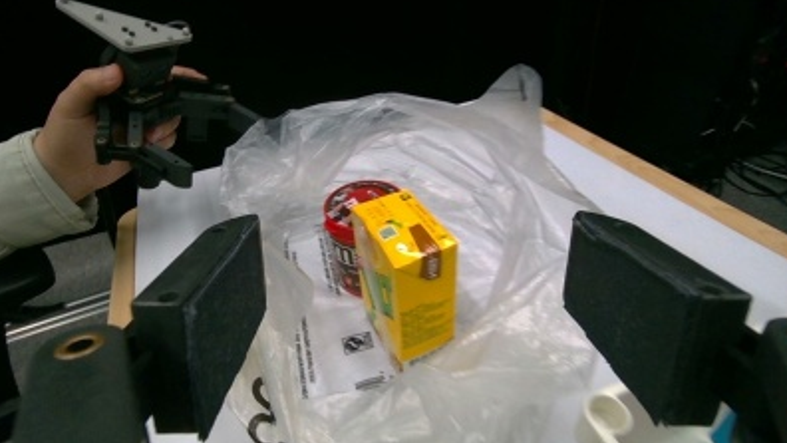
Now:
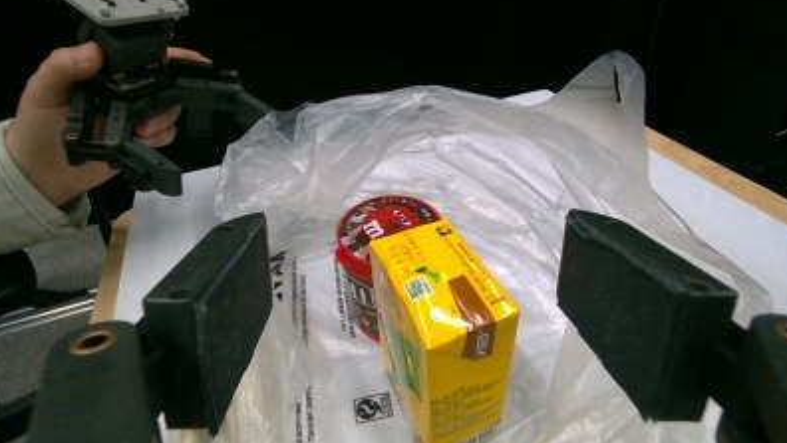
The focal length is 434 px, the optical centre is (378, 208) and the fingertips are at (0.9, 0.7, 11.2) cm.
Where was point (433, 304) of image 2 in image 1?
[399, 242]
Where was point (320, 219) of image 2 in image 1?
[306, 206]
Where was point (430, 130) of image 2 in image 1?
[391, 128]
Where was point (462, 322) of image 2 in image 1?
[419, 253]
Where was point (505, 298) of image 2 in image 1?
[447, 236]
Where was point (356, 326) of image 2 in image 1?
[341, 287]
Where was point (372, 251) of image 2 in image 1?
[353, 214]
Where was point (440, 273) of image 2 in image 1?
[403, 222]
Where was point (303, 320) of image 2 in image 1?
[296, 285]
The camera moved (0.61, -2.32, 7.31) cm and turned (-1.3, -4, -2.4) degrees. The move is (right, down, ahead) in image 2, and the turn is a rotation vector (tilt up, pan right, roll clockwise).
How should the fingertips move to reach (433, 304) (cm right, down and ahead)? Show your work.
In image 1: (399, 242)
Lens distortion: small
With the camera's turn undone = (399, 242) rotated by (1.3, 4, 2.4) degrees = (428, 234)
Parallax in y = 234 - 304 = -70 px
Pixels from centre = 234 - 208 = 26 px
Depth = (focal length * move down - pixels from centre * move ahead) / parallax = (434 * (-2.32) - 26 * 7.31) / (-70) = (-1006.88 - 190.06) / (-70) = -1196.94 / (-70) = 17.1 cm
Right of the camera = (x - centre x) * depth / focal length = (433 - 378) * 17.1 / 434 = 2.2 cm
Down from the camera = (y - centre y) * depth / focal length = (304 - 208) * 17.1 / 434 = 3.8 cm
From the fingertips = (right, down, depth) - fingertips = (2.2, 3.8, 17.1) - (0.9, 0.7, 11.2) = (1.3, 3.1, 5.9) cm
Would closing now pinch that exact spot? no
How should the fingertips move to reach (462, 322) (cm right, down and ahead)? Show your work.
In image 1: (419, 253)
Lens distortion: small
With the camera's turn undone = (419, 253) rotated by (1.3, 4, 2.4) degrees = (448, 246)
Parallax in y = 246 - 322 = -76 px
Pixels from centre = 246 - 208 = 38 px
Depth = (focal length * move down - pixels from centre * move ahead) / parallax = (434 * (-2.32) - 38 * 7.31) / (-76) = (-1006.88 - 277.78) / (-76) = -1284.66 / (-76) = 16.9 cm
Right of the camera = (x - centre x) * depth / focal length = (462 - 378) * 16.9 / 434 = 3.3 cm
Down from the camera = (y - centre y) * depth / focal length = (322 - 208) * 16.9 / 434 = 4.4 cm
From the fingertips = (right, down, depth) - fingertips = (3.3, 4.4, 16.9) - (0.9, 0.7, 11.2) = (2.4, 3.7, 5.7) cm
Would closing now pinch that exact spot? no
